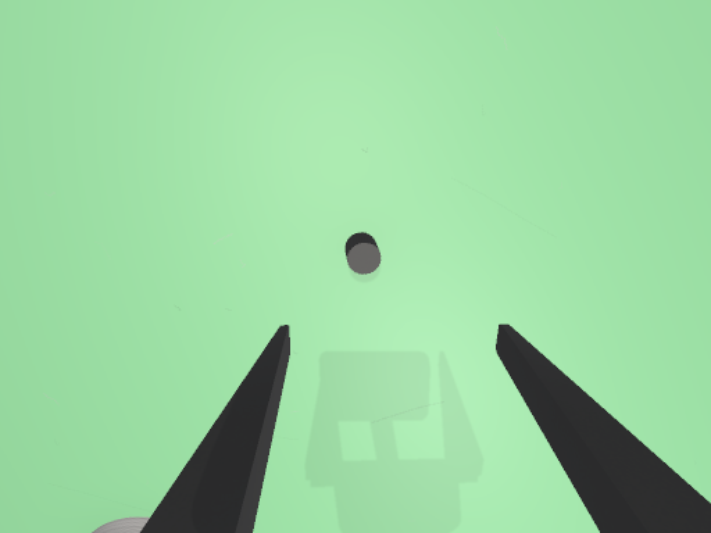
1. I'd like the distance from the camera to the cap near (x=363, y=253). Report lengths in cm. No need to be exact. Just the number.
25
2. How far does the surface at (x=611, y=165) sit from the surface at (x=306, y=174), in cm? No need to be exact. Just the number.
18
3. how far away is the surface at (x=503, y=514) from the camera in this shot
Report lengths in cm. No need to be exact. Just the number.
37
